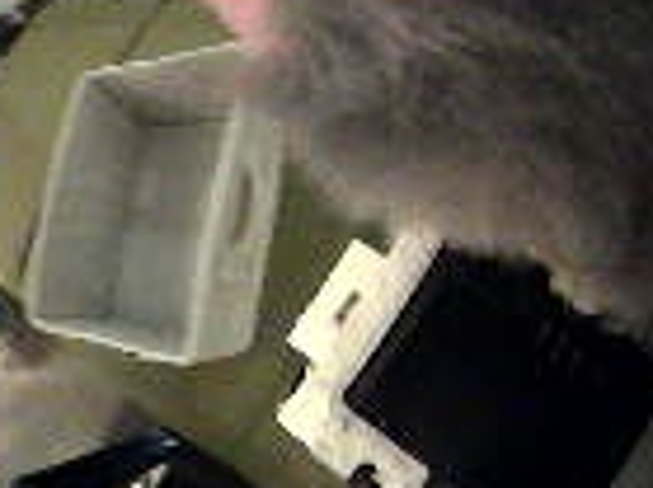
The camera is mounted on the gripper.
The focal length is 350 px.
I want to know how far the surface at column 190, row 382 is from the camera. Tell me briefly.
45.0 cm or so.

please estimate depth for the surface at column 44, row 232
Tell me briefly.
Depth: 34.6 cm.

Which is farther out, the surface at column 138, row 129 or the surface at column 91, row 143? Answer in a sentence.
The surface at column 138, row 129 lies farther out.

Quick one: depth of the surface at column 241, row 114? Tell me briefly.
Close to 34.9 cm.

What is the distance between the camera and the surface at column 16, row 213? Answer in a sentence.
The camera is 59.2 cm from the surface at column 16, row 213.

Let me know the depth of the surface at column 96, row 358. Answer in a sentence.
It's 48.1 cm away.

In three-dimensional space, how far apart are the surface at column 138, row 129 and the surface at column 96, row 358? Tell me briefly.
About 39.0 cm.

